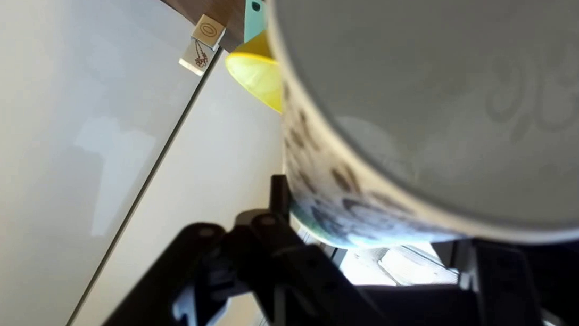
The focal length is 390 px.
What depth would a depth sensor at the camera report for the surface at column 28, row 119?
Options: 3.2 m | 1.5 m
1.5 m
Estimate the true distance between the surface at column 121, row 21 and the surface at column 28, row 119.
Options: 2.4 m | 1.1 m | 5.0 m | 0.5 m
0.5 m
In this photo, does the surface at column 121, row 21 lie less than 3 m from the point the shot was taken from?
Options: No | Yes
Yes
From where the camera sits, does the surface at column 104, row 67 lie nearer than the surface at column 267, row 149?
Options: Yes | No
Yes
